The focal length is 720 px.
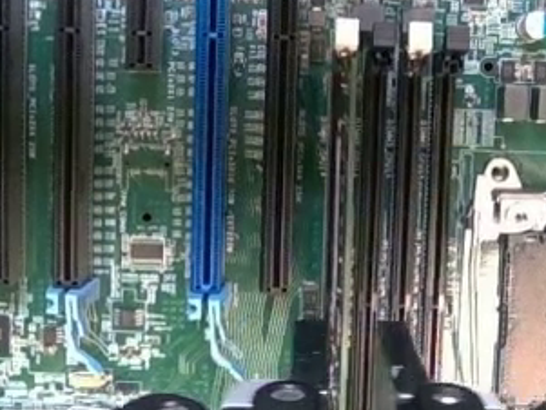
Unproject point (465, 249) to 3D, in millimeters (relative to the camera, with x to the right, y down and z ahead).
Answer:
(59, 13, 219)

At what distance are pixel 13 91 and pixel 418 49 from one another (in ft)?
0.388

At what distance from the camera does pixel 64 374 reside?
0.749ft

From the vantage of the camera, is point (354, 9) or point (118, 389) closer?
point (354, 9)

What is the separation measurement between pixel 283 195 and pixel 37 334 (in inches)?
3.48

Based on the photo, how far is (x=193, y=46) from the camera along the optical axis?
213 mm

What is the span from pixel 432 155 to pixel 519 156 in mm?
28

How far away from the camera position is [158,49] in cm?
20.6

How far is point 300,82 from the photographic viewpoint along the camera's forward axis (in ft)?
0.701

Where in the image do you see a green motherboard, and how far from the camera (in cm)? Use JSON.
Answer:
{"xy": [136, 169], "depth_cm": 21.9}

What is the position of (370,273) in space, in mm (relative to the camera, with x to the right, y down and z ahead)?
(30, 20, 220)

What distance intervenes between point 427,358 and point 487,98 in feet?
0.268

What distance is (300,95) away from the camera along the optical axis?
8.44 inches

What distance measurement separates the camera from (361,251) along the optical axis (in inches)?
8.62

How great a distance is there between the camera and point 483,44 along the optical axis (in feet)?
0.693

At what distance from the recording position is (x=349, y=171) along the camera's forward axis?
21.5 centimetres
